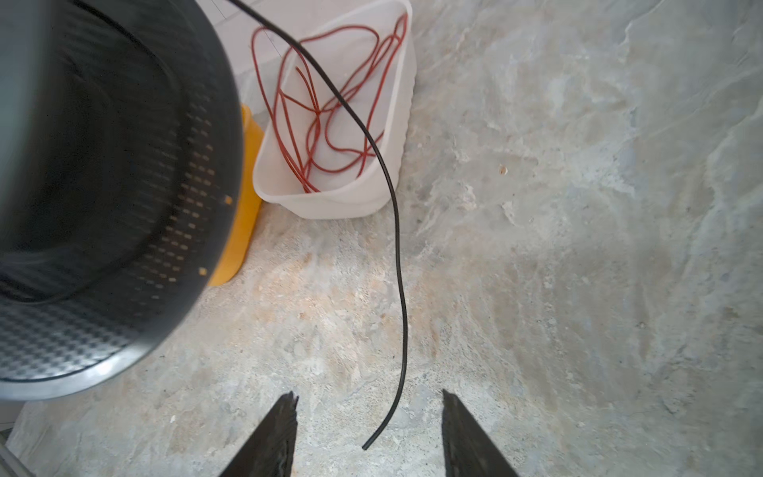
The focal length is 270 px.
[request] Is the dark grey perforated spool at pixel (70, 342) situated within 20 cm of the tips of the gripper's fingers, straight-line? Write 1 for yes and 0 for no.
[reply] 1
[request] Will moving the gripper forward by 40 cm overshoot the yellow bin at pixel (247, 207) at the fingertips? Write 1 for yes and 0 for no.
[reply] 1
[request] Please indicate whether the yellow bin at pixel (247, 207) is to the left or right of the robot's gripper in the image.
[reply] left
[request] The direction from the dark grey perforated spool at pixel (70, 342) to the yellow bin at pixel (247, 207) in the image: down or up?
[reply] up
